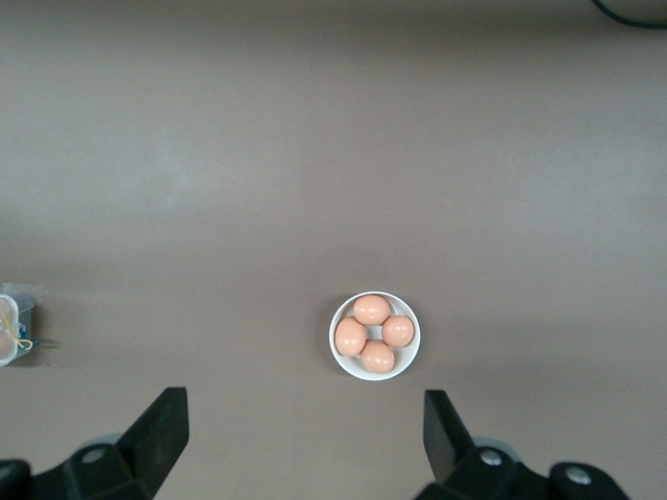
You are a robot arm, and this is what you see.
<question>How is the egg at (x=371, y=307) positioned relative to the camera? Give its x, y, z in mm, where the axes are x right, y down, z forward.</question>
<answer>46, 73, 523</answer>
